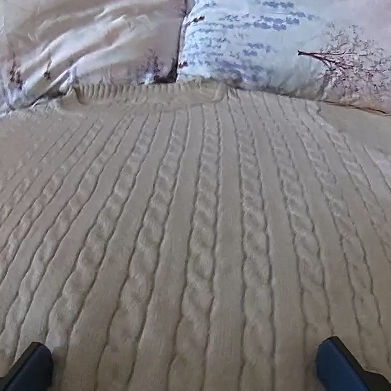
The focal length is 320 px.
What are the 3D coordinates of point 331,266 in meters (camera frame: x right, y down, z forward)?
(0.068, 0.033, 0.146)

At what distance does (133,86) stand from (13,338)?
36.8cm

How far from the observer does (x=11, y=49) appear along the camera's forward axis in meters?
0.381

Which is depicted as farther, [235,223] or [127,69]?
[127,69]

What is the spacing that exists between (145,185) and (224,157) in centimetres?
6.7

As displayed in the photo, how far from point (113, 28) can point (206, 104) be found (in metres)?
0.184

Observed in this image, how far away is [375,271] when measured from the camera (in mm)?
141

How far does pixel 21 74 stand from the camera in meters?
0.397

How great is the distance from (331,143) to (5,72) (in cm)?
44.2

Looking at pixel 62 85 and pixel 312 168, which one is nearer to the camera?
pixel 312 168

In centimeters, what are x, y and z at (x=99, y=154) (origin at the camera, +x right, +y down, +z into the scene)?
(-8.1, -3.7, 26.4)

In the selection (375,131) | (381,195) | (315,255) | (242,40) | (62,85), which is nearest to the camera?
(315,255)

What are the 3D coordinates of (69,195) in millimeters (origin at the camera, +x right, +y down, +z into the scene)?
(-85, -2, 206)

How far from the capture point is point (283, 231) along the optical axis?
169 mm

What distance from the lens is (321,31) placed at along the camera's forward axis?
340 millimetres

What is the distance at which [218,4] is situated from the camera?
0.368m

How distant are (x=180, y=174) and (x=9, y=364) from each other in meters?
0.162

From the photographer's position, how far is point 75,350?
0.109 metres

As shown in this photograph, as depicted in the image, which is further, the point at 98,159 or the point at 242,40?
the point at 242,40

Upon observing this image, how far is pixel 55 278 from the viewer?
0.461 feet

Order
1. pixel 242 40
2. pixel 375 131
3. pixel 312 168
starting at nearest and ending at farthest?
pixel 312 168
pixel 375 131
pixel 242 40

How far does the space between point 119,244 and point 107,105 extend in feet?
0.890

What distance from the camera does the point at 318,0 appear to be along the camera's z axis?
33.2 cm
